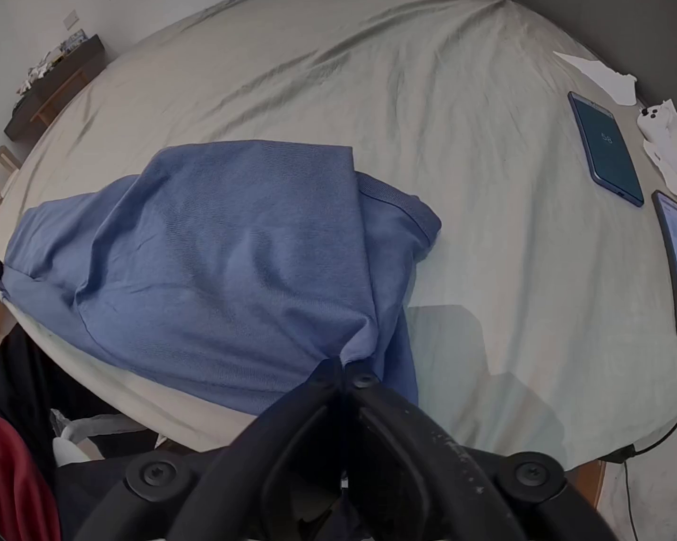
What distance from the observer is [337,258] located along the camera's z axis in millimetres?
140

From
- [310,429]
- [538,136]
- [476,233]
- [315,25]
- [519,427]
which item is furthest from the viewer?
[315,25]

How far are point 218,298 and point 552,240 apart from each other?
21.8 cm

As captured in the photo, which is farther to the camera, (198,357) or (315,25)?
(315,25)

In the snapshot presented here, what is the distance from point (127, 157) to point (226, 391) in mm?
326

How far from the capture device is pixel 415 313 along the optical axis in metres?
0.147

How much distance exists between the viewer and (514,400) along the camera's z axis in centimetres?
11.9

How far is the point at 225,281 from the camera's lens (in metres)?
0.144

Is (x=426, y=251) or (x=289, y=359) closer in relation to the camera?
(x=289, y=359)

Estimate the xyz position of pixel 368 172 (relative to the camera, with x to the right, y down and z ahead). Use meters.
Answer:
(0.022, -0.073, 0.190)

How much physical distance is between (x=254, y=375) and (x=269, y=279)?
52 millimetres

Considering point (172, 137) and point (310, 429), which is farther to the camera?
point (172, 137)

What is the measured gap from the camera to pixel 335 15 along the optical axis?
1.232ft

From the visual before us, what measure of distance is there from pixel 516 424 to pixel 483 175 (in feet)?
0.561

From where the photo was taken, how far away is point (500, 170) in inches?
6.83

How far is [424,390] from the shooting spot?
0.131m

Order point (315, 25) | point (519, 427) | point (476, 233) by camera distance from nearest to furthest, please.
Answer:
point (519, 427) → point (476, 233) → point (315, 25)

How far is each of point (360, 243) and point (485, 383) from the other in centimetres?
10.5

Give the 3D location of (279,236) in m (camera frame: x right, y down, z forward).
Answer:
(-0.033, -0.019, 0.148)

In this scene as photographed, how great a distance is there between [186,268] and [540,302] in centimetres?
22.1

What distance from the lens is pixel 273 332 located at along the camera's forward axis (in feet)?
0.425

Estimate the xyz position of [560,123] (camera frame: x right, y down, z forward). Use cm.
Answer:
(23.3, -14.8, 18.5)

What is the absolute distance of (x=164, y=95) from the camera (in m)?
0.321
